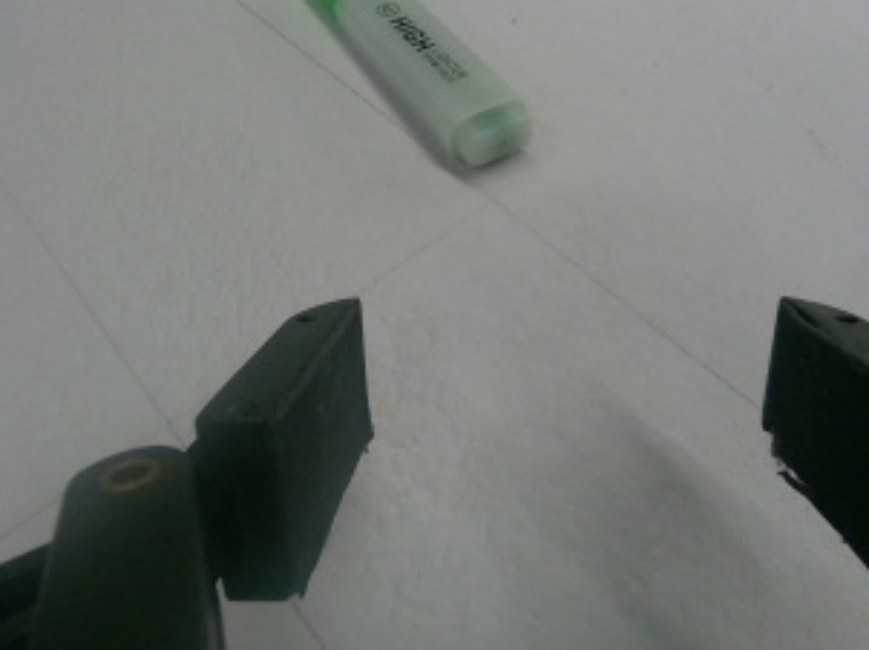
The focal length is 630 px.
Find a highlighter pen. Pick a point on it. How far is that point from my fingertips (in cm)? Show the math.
Where the fingertips would meet: at (560, 340), depth: about 11.2 cm
Highlighter pen: at (450, 93), depth: about 17.0 cm
Ahead = object depth - fingertip depth = 17.0 - 11.2 = 5.8 cm
Right of the fingertips: about -2.5 cm
Down from the fingertips: about -6.4 cm
Total distance = sqrt(ahead^2 + right^2 + down^2) = sqrt(5.8^2 + (-2.5)^2 + (-6.4)^2) = 9.0 cm
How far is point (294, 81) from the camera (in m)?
0.194
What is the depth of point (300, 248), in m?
0.159
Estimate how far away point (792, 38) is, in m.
0.213
